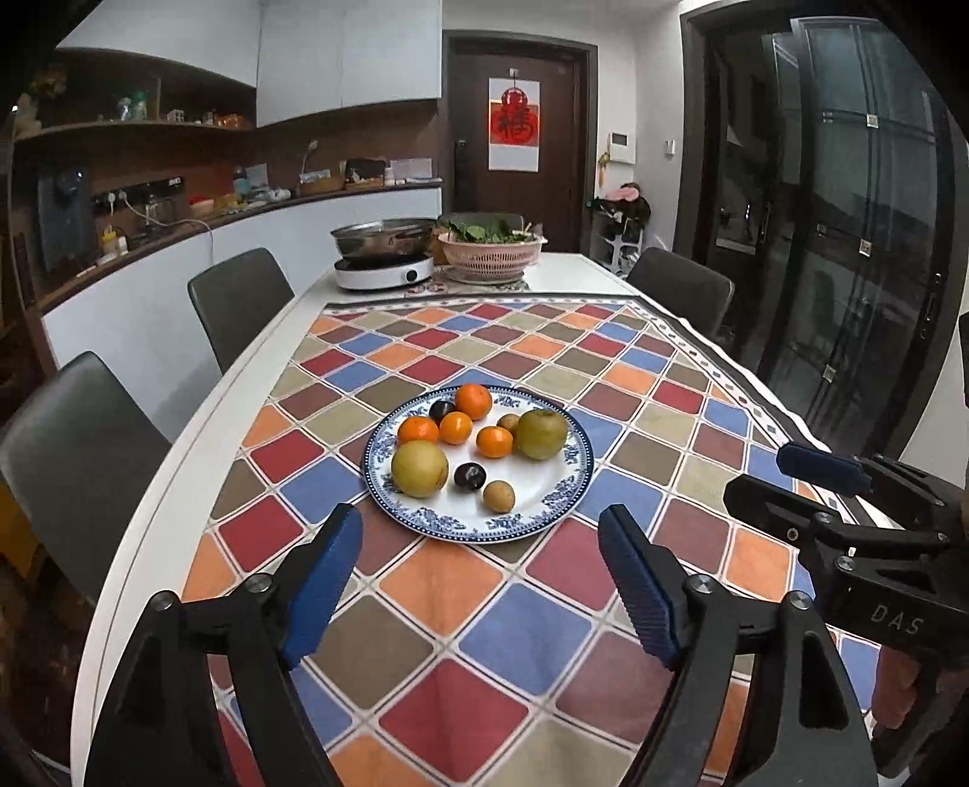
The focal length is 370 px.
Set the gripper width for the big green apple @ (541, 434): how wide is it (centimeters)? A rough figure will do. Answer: 5cm
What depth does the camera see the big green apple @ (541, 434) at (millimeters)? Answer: 332mm
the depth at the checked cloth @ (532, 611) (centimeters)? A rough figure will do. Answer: 23cm
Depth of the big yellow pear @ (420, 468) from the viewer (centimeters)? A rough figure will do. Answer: 29cm
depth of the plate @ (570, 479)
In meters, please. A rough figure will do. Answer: 0.32m
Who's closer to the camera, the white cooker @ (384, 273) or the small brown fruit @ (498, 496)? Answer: the small brown fruit
